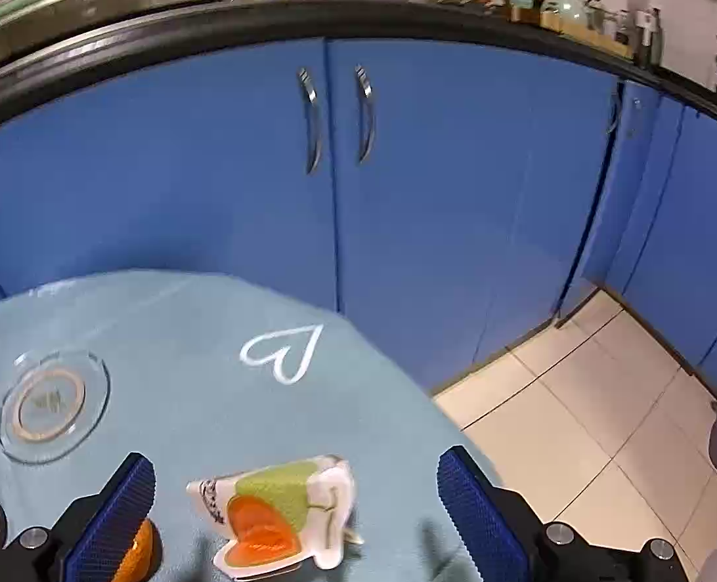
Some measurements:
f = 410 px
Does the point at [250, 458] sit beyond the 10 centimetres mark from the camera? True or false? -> True
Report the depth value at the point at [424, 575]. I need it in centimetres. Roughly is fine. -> 13
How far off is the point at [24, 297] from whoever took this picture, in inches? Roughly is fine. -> 11
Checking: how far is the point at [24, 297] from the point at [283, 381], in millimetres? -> 265
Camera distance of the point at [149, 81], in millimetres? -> 272
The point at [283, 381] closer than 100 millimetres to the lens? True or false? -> False
